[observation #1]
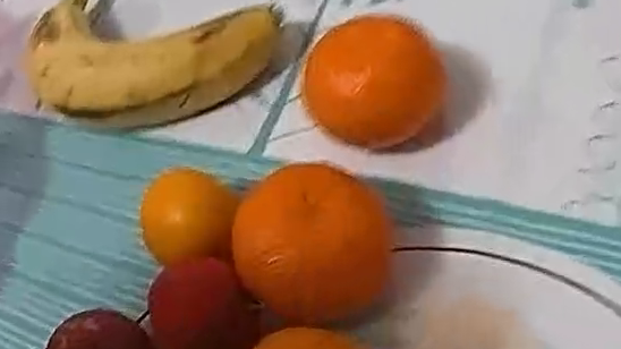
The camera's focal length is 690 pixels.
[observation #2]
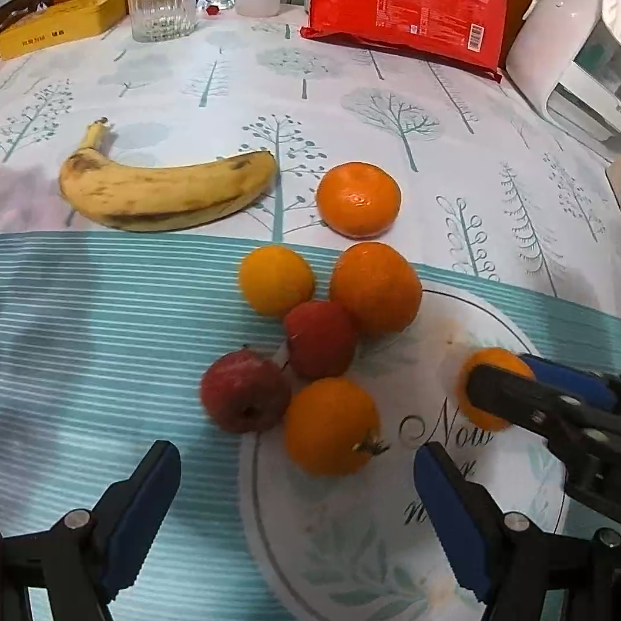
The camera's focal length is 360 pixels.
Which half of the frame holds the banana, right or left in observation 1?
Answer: Left
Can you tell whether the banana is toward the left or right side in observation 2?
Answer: Left
